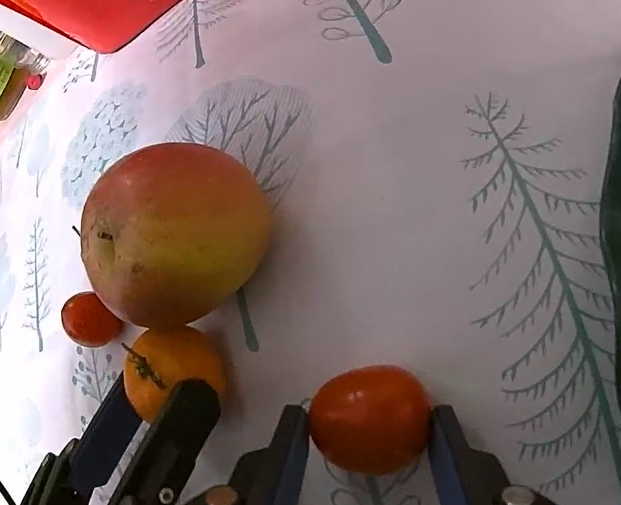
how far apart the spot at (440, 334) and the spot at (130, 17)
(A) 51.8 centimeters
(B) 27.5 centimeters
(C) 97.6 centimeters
B

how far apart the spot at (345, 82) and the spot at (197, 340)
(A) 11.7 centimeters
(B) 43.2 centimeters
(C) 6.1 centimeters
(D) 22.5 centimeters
A

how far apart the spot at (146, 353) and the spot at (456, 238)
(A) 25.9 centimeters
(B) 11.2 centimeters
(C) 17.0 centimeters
B

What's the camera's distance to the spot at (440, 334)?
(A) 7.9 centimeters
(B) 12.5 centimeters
B

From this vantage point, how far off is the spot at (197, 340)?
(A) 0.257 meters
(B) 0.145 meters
B

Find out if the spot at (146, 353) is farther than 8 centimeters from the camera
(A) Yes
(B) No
A

